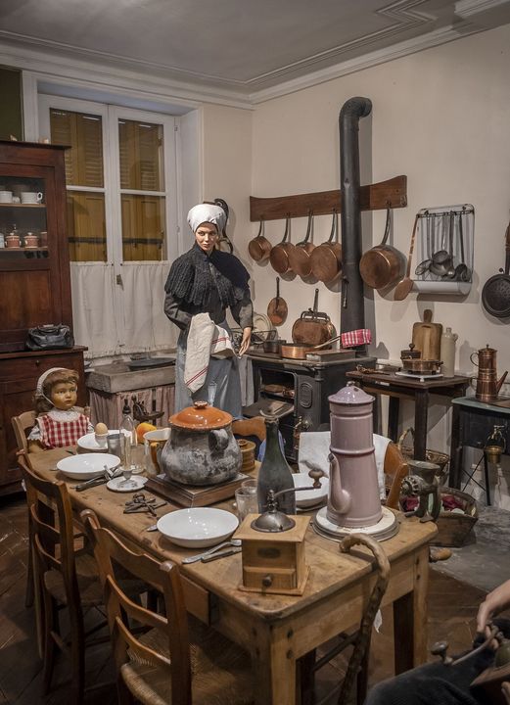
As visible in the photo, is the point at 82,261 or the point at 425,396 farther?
the point at 82,261

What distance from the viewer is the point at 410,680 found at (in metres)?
1.48

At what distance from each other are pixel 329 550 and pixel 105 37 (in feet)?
12.8

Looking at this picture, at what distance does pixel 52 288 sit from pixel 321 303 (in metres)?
2.13

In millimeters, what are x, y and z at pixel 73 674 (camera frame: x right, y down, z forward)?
(-610, 1083, 2117)

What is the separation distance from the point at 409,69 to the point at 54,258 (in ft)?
9.21

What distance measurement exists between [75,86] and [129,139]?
0.71m

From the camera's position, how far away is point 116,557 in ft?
5.55

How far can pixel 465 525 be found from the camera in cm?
344

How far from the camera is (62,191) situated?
4.36 m

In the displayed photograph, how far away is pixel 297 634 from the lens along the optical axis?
4.82ft

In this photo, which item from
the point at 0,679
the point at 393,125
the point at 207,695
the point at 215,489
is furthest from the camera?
the point at 393,125

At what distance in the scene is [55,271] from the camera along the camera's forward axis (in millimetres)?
4355

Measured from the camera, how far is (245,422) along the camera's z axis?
2.85 m

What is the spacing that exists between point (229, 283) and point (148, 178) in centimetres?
193

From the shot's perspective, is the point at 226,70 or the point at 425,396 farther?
the point at 226,70

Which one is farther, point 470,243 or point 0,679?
point 470,243

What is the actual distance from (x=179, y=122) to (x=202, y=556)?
4.75 m

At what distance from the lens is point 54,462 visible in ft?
8.48

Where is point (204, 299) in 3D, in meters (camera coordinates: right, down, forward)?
(-0.33, -0.34, 4.02)

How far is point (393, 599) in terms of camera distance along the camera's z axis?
173 centimetres

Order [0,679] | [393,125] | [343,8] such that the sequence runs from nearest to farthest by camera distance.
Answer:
[0,679] < [343,8] < [393,125]

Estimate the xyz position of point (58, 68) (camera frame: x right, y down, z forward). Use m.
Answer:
(-1.44, -2.08, 4.59)
